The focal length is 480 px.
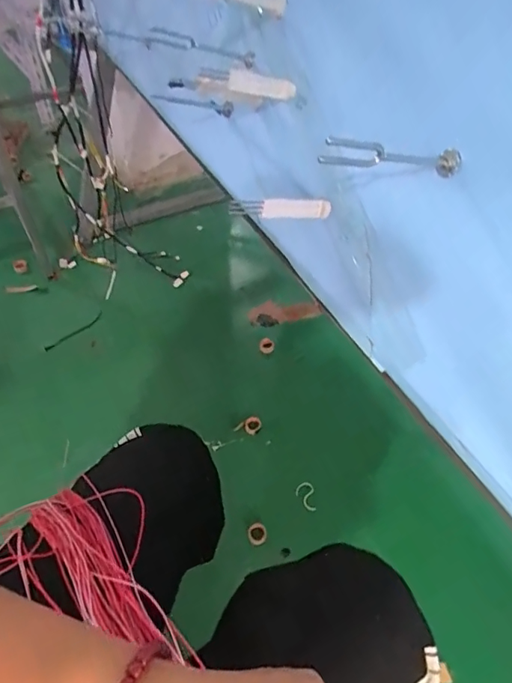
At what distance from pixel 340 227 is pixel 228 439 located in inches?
27.69

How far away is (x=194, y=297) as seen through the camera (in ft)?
4.694

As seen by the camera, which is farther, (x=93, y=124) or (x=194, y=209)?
(x=194, y=209)

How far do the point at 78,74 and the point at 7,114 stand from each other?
2.688 feet

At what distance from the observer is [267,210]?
0.561 metres

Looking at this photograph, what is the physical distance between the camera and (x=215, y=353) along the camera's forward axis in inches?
55.01

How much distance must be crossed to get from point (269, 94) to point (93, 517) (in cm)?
54.2

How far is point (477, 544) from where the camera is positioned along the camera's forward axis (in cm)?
104.8

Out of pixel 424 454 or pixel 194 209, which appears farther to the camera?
pixel 194 209

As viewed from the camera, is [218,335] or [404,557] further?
[218,335]

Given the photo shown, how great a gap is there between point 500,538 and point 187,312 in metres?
0.971

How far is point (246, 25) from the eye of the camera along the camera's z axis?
688 millimetres

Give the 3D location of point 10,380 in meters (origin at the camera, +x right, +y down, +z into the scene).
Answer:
(-0.663, 0.104, 1.297)

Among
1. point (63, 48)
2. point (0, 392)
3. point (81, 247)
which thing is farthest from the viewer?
point (81, 247)

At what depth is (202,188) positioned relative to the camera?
174.5 cm

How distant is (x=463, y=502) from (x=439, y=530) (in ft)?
0.279

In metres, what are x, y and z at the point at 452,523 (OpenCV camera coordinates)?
(0.440, 0.408, 1.076)

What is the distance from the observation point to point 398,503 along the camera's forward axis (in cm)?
112.8

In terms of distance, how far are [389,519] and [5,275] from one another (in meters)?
1.260

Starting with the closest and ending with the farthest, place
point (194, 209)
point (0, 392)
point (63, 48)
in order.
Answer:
point (63, 48) → point (0, 392) → point (194, 209)

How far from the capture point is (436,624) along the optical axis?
1038 mm

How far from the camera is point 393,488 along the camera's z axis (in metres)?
1.142

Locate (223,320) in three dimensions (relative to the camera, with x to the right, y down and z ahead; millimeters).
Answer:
(-96, -63, 1412)
